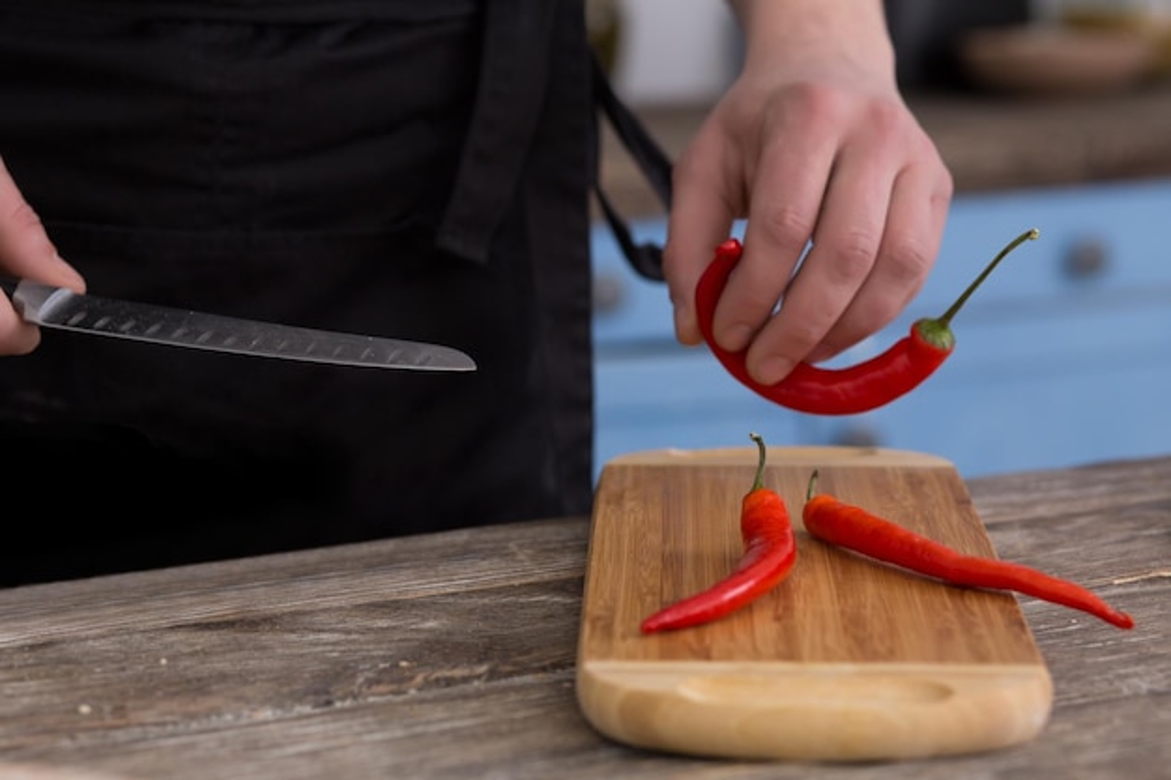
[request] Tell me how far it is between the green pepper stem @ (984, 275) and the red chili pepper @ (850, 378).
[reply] The segment joining the green pepper stem @ (984, 275) and the red chili pepper @ (850, 378) has a length of 9.5 cm.
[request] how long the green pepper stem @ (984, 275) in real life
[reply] The span of the green pepper stem @ (984, 275) along its longest direction is 4.7 cm.
